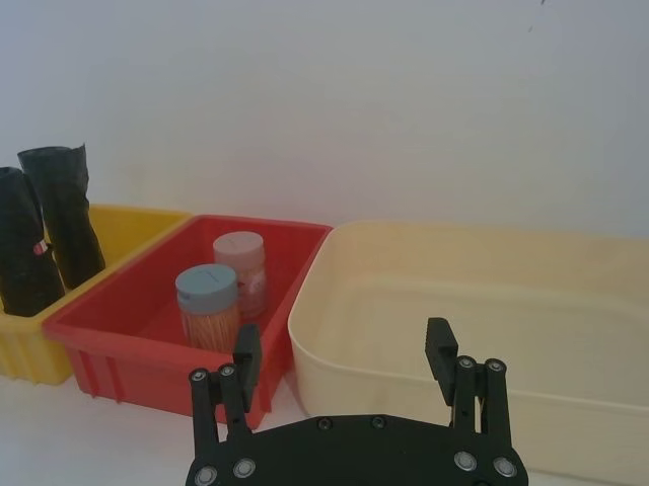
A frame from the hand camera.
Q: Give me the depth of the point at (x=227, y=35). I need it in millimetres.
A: 454
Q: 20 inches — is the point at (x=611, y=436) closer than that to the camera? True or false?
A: True.
